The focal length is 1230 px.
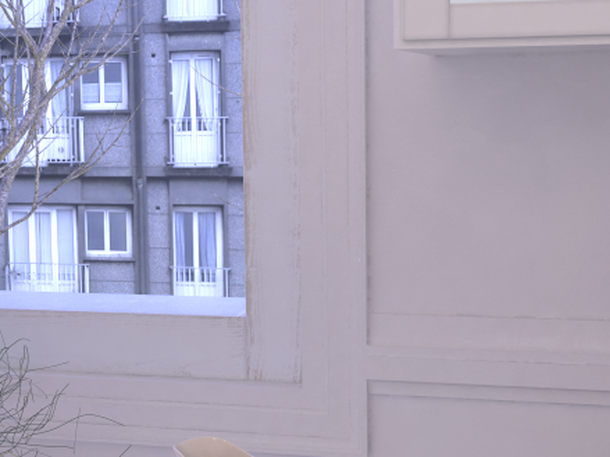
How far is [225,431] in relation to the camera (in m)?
2.07

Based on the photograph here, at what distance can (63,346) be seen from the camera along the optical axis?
2.16 metres

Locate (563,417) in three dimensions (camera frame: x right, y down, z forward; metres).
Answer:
(0.40, 0.29, 1.95)

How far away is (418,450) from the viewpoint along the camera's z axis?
6.58ft

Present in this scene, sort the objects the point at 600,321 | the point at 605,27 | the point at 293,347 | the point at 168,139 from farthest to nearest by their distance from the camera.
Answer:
the point at 168,139
the point at 293,347
the point at 600,321
the point at 605,27

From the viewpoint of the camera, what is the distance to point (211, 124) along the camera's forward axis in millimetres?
5485

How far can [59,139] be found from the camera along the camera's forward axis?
5649 mm

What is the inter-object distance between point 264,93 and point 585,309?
61cm

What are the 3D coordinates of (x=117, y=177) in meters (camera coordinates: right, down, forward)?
(-0.86, -0.24, 5.61)

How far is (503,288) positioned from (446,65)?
36 centimetres

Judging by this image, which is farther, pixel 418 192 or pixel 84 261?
pixel 84 261

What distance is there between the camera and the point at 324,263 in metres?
2.00

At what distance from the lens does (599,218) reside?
190 centimetres

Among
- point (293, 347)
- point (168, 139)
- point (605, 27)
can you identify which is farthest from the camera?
point (168, 139)

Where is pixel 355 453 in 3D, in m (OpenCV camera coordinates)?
(0.08, 0.37, 2.01)

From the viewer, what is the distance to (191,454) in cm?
148

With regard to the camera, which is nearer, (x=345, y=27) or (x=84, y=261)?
(x=345, y=27)

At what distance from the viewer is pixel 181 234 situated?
558 cm

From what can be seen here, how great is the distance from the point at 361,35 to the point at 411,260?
1.19ft

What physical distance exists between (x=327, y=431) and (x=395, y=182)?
42 cm

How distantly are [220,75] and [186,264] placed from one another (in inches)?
34.2
